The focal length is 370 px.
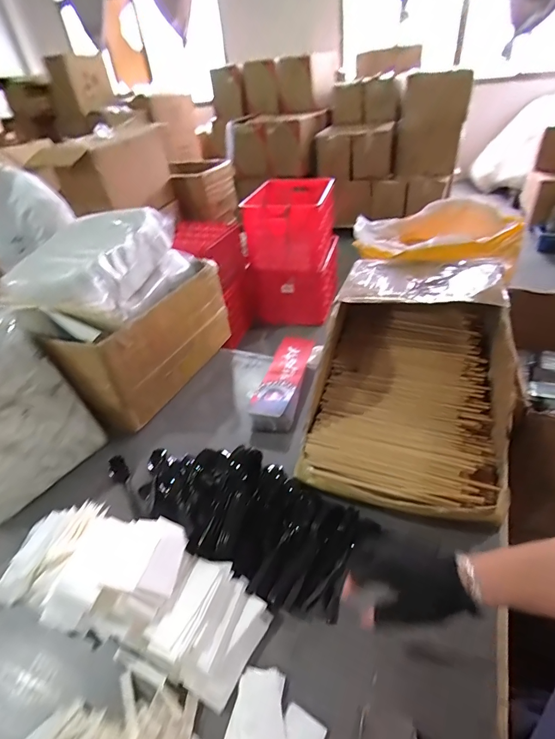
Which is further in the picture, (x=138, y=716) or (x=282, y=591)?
(x=282, y=591)

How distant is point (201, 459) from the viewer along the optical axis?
611mm

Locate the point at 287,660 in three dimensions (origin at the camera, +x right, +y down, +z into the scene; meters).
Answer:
(0.012, 0.343, 0.423)

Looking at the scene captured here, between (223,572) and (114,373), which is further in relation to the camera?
(114,373)

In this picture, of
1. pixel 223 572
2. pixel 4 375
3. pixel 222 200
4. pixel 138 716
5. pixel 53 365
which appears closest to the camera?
pixel 138 716

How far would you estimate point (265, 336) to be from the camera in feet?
7.447

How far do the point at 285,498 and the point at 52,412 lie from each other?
0.436m

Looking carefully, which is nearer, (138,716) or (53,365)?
(138,716)

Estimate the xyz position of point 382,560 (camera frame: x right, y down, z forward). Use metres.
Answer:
(0.118, 0.215, 0.405)

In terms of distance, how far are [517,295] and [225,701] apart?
3.449 feet

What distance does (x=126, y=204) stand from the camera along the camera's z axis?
1851 millimetres

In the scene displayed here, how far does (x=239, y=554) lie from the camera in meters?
0.497

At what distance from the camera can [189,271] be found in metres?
0.938

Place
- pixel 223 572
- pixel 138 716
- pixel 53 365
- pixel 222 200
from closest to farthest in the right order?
pixel 138 716, pixel 223 572, pixel 53 365, pixel 222 200

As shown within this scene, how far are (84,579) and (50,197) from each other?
1195 mm

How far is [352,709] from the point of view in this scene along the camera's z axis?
38.6 centimetres

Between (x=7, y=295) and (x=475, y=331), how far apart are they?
886mm

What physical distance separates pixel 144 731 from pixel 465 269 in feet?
2.714

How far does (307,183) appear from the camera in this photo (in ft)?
7.890

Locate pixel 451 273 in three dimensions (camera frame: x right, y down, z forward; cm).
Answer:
(33.8, -18.5, 72.3)

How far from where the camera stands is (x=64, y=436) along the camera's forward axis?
686 millimetres

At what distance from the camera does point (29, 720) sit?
425 millimetres

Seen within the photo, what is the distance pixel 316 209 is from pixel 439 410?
144.6 centimetres
